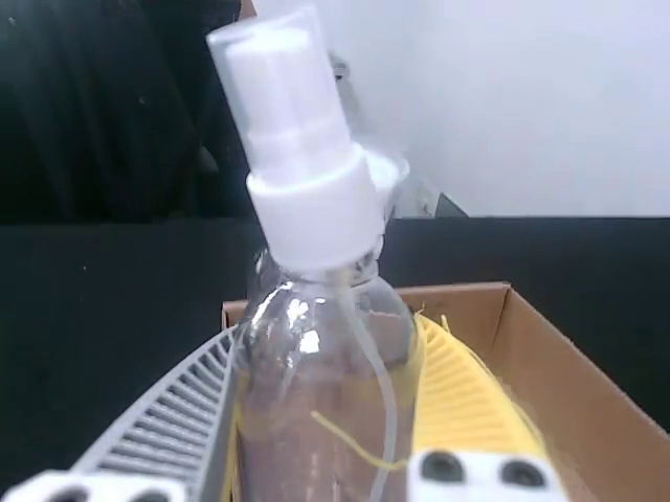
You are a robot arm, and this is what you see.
Can you tell if the spot at pixel column 291, row 87 is more than 7 inches away from the camera? True or false?
False.

What's the distance to the spot at pixel column 37, row 443 from the camera position? No need to be exact. Tell me briefly.
Around 8 inches.

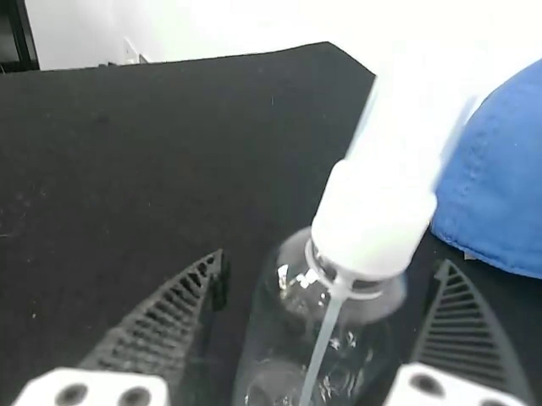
Can you tell if the spot at pixel column 35, row 92 is more than 20 inches away from the camera? True or false?
False.

What's the distance to the spot at pixel column 434, row 330 from the camera position? No need to be exact. Tell me briefly.
Around 4 inches.

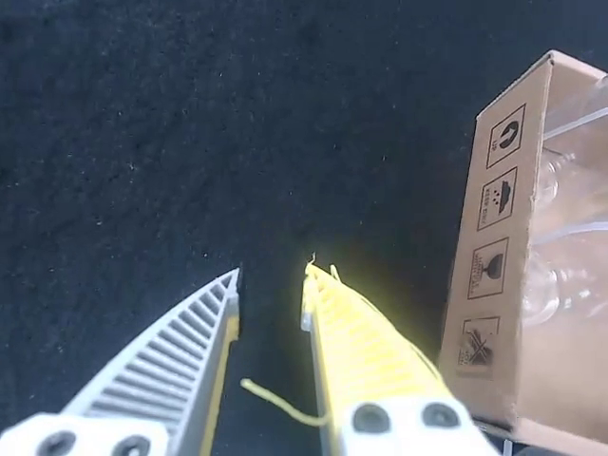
Can you tell if the spot at pixel column 197, row 231 is more than 4 inches away from the camera? True or false?
True.

What's the distance to the box near column 494, row 247 from the camera position? No need to be exact. Tell me briefly.
Around 7 inches.

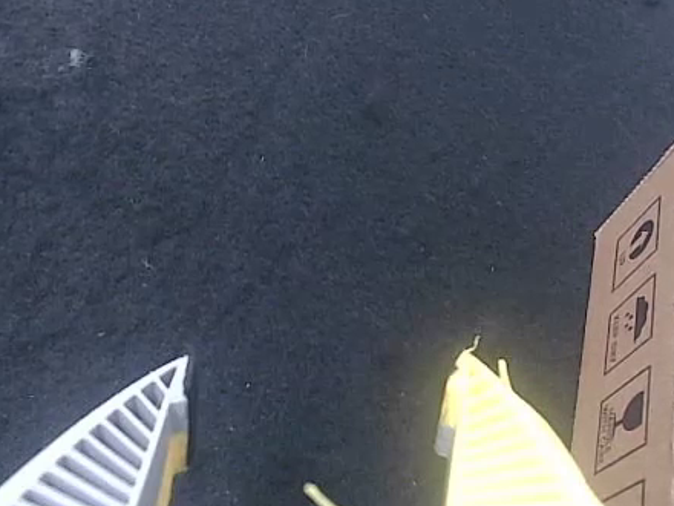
Can you tell if the spot at pixel column 46, row 135 is more than 6.6 inches away from the camera? True or false?
True.

What's the distance to the box near column 636, row 321 from the camera position? No need to be exact. Tell me briefly.
Around 8 inches.

